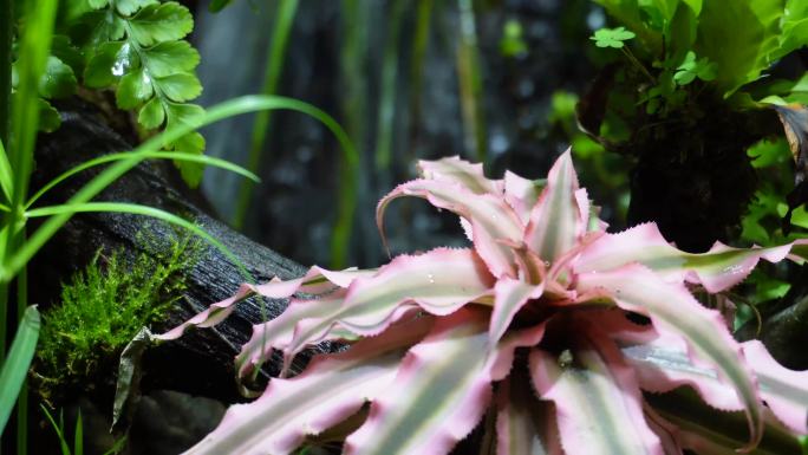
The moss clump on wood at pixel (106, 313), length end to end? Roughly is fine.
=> I'd guess 7cm.
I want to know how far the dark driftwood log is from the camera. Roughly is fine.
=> Approximately 40cm.
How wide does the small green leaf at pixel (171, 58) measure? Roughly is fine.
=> About 1cm.
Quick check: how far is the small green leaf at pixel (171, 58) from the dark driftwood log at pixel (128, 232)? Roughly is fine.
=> Somewhere around 6cm.
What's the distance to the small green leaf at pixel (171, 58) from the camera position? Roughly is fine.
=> Estimated at 40cm.
